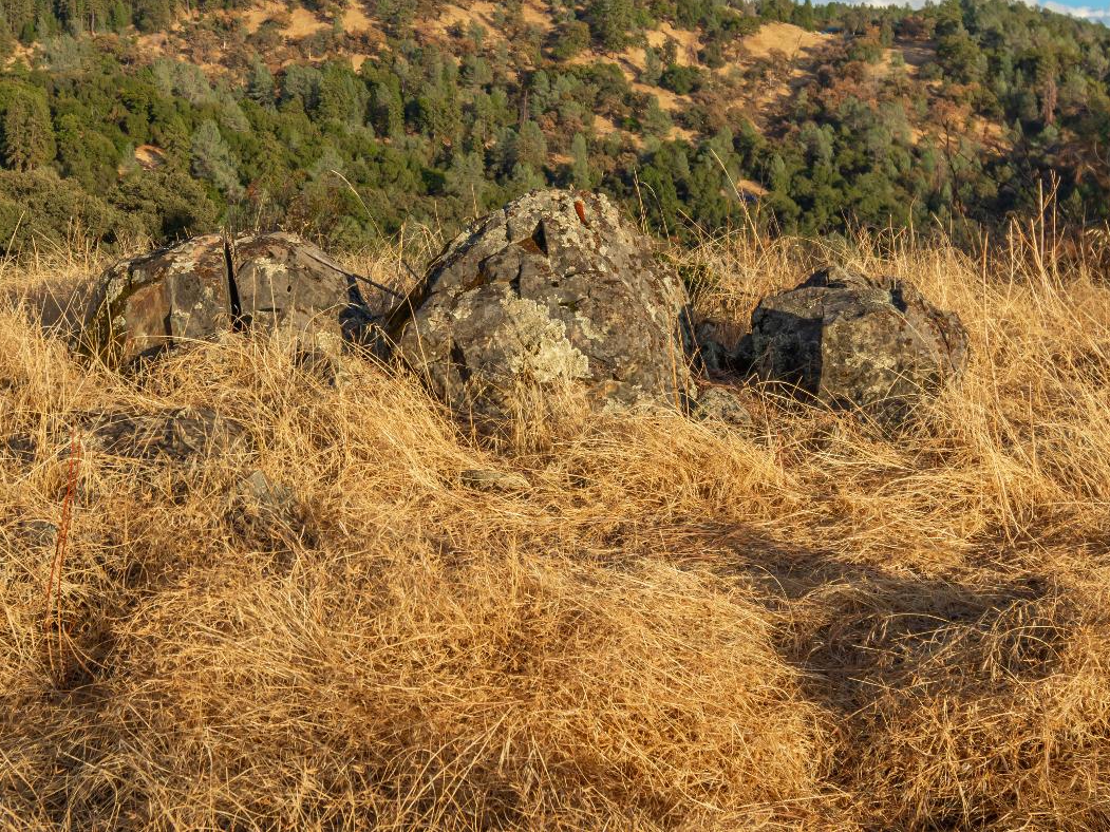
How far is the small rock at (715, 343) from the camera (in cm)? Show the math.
Endpoints: (712, 319), (712, 374)
Actual size: about 25.8 cm
Apparent size = 374 - 319 = 55 px
Focal length: about 1010 px
Distance = focal length * actual size / apparent size = 1010 * 25.8 / 55 = 473.8 cm
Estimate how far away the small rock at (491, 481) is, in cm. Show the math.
Endpoints: (460, 479), (529, 482)
Actual size: about 23.5 cm
Apparent size = sqrt((529 - 460)^2 + (482 - 479)^2) = 69 px
Distance = focal length * actual size / apparent size = 1010 * 23.5 / 69 = 344.0 cm
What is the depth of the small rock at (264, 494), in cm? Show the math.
Endpoints: (232, 508), (296, 508)
Actual size: about 20.0 cm
Apparent size = 296 - 232 = 64 px
Distance = focal length * actual size / apparent size = 1010 * 20.0 / 64 = 315.6 cm
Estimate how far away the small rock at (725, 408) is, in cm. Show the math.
Endpoints: (692, 407), (751, 418)
Actual size: about 23.8 cm
Apparent size = sqrt((751 - 692)^2 + (418 - 407)^2) = 60 px
Distance = focal length * actual size / apparent size = 1010 * 23.8 / 60 = 400.6 cm
